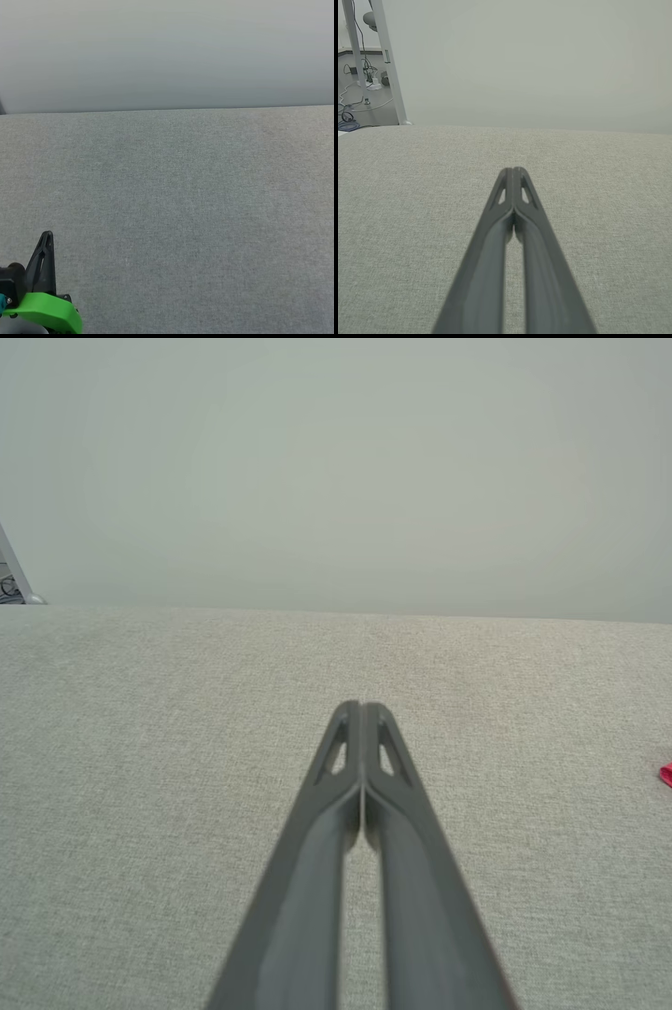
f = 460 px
Tell me how far into the scene point [665, 579] sits, measured from the camera.
A: 28.7 cm
B: 61.0 cm
C: 13.5 cm
D: 6.3 cm
B
what is distance of point [473, 526] to the camera
A: 18.3 cm
B: 33.5 cm
C: 10.0 cm
D: 61.5 cm
D
How far off is point [441, 516] from point [130, 706]?
A: 216.5 cm
B: 99.8 cm
C: 46.0 cm
D: 21.2 cm
C
How much distance separates the camera from point [79, 634]?
A: 26.4 cm
B: 150.8 cm
C: 47.2 cm
D: 84.4 cm
C
